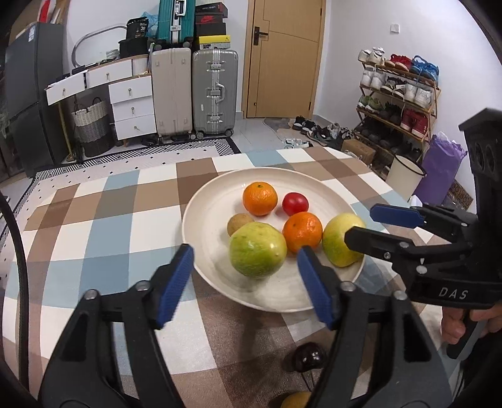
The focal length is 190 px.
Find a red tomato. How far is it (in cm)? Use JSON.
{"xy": [295, 203], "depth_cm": 21.7}
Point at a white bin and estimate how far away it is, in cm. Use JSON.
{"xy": [405, 177], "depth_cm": 85.1}
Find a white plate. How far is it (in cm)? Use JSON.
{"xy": [213, 201], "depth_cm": 23.1}
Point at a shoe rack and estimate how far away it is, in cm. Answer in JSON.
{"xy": [398, 104], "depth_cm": 101.6}
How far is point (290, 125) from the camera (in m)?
1.930
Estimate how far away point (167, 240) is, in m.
0.197
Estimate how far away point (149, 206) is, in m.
0.234
